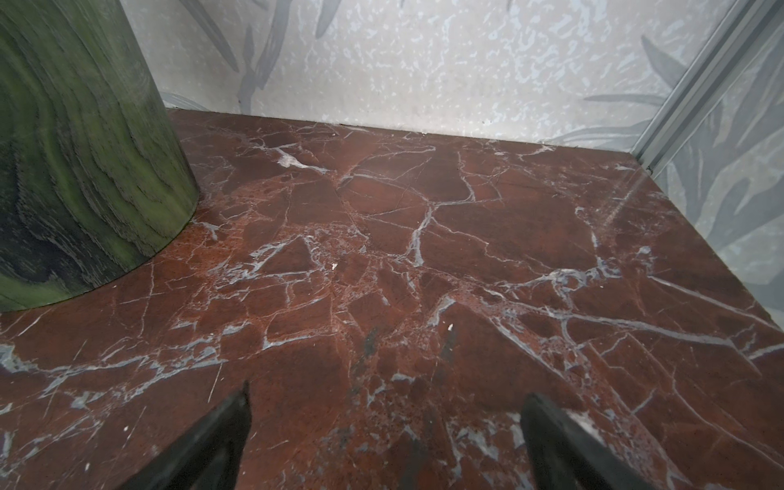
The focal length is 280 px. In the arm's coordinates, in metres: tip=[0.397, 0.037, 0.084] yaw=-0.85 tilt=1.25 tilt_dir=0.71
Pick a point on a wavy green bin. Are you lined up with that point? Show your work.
Wavy green bin: at (99, 191)
Going straight down, the gripper lands at: (375, 454)
Error right in the image ≈ -0.183 m
Error up in the image ≈ 0.125 m
Image right, in the arm's axes = (cos(yaw), sin(yaw)) = (cos(-0.85), sin(-0.85)) = (0.660, -0.751)
Image up, in the arm's axes = (-sin(yaw), cos(yaw)) = (0.751, 0.660)
Move = error right × image right + error up × image up = -0.183 × (0.660, -0.751) + 0.125 × (0.751, 0.660) = (-0.027, 0.220) m
Target = tip + move = (0.397, 0.037) + (-0.027, 0.220) = (0.370, 0.257) m
Length of the move = √((-0.027)² + 0.220²) = 0.222 m
Lined up (within 0.02 m)? 0.222 ≥ 0.02, so no
